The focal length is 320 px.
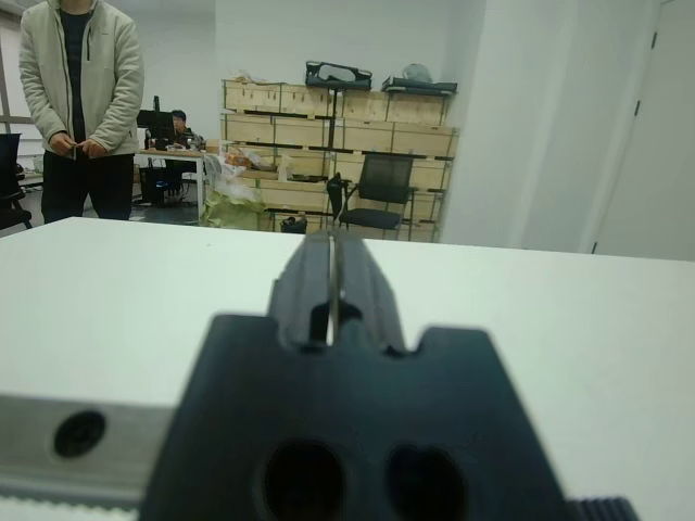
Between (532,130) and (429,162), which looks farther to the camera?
(429,162)

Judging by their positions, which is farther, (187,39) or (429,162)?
(187,39)

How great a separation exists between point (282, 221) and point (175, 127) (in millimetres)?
1807

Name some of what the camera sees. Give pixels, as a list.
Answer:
- person (80, 98)

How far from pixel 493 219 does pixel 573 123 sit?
0.81m

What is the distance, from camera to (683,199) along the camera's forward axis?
171.3cm

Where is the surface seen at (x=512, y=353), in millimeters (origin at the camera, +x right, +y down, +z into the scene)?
(162, 81, 283)

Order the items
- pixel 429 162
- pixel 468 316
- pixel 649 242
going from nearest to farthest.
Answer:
pixel 468 316, pixel 649 242, pixel 429 162

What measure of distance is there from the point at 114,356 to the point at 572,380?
35.9cm

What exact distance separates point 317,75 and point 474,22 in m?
1.20

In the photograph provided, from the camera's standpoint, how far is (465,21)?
2.40 meters

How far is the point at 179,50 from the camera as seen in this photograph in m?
3.42

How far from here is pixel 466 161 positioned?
2462mm

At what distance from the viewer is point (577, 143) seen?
2.22 m

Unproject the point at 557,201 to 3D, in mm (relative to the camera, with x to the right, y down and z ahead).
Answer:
(1706, -449, 2378)

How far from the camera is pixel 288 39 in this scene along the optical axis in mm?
2775

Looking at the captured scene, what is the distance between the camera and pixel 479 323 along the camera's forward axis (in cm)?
33.0

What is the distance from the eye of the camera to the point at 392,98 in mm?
2662
